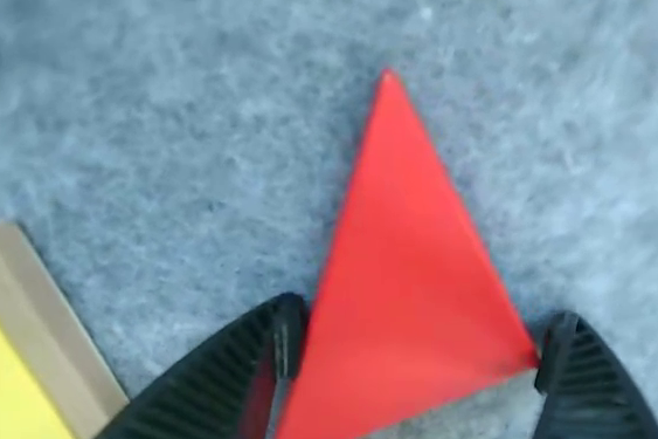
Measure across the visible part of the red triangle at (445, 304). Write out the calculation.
Real size ≈ 4.1 cm
Endpoints: (326, 269), (523, 328)
Apparent size = √((523 − 326)² + (328 − 269)²) = 206 px
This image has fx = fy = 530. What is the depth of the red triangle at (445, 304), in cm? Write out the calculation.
Depth = focal length × real size / apparent size = 530 × 4.1 / 206 = 10.5 cm
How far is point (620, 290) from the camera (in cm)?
11.1
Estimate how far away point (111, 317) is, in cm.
12.0
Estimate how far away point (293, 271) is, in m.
0.112
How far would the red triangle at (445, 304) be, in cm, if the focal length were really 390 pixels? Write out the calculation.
Depth = focal length × real size / apparent size = 390 × 4.1 / 206 = 7.8 cm
